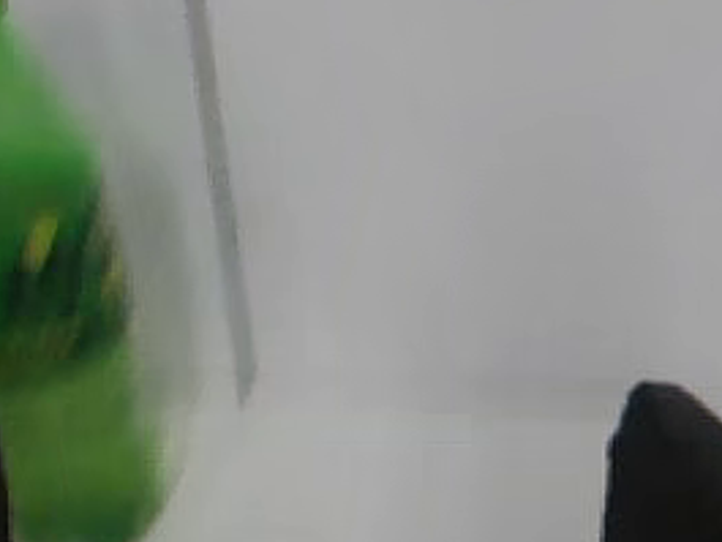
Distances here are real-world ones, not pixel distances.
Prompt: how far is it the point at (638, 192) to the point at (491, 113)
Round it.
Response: The 3D distance between the point at (638, 192) and the point at (491, 113) comes to 0.06 m.

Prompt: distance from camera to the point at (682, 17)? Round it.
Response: The estimated depth of the point at (682, 17) from the camera is 0.41 m.

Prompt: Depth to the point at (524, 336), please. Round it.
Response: Looking through the camera, the point at (524, 336) is about 0.49 m away.

